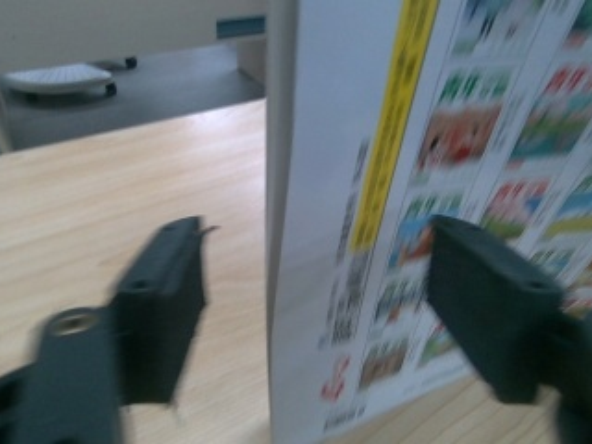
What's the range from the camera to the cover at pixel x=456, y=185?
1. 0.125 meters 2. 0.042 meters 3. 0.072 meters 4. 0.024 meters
1

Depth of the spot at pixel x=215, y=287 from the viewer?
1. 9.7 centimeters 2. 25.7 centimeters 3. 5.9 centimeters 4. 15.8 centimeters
2

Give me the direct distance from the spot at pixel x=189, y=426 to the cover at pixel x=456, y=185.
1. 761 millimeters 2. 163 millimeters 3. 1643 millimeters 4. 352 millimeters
2

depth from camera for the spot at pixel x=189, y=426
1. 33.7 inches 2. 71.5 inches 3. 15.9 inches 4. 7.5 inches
4

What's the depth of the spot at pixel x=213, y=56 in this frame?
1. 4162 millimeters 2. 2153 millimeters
2

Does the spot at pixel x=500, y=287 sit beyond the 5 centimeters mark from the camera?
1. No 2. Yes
2

